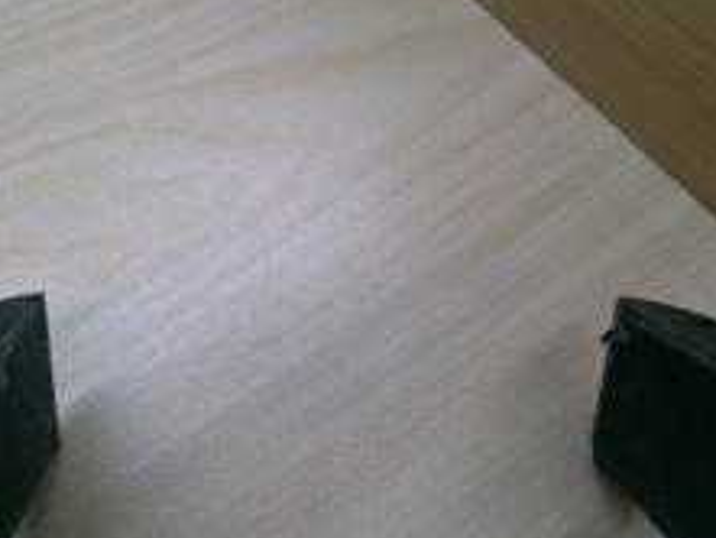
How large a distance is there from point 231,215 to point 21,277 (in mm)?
36

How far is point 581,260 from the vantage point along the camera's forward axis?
121 mm

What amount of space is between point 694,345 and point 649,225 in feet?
0.17

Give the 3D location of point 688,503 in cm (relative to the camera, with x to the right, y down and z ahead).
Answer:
(3.5, 2.5, 7.8)

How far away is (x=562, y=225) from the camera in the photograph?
12.4 cm

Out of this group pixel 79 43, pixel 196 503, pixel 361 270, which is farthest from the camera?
pixel 79 43

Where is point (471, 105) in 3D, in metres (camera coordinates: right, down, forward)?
(0.021, -0.030, 0.137)

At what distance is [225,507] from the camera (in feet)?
0.30

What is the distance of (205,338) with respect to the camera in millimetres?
106

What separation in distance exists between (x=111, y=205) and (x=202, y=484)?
0.05 meters

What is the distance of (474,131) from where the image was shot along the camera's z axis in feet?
0.44

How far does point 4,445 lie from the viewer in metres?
0.07

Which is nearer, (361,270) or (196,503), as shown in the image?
(196,503)

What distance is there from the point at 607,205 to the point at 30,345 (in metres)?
0.10

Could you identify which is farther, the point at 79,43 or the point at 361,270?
the point at 79,43

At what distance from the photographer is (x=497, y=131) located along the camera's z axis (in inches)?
5.27

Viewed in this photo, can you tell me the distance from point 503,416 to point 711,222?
53mm

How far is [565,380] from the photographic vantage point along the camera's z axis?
0.357 feet

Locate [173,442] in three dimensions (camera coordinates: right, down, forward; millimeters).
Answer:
(-26, 25, 97)

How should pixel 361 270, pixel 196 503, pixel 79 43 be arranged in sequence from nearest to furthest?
pixel 196 503 < pixel 361 270 < pixel 79 43

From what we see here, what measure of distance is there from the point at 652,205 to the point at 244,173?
0.07 meters

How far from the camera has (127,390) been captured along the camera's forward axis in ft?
0.33

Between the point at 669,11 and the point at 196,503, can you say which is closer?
the point at 196,503
